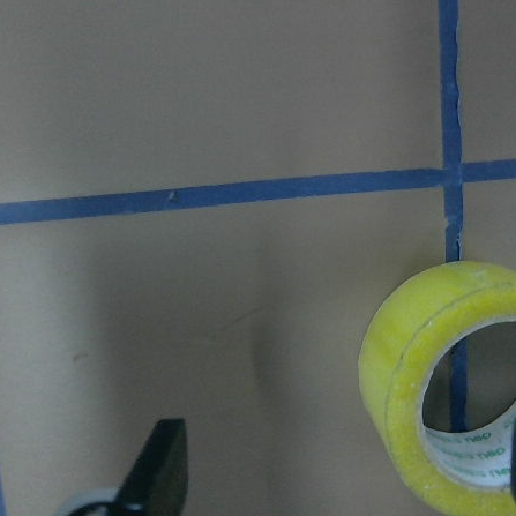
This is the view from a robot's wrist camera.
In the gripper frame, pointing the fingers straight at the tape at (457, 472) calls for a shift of 0.058 metres right and 0.059 metres down.
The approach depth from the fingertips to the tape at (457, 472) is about 0.081 metres.
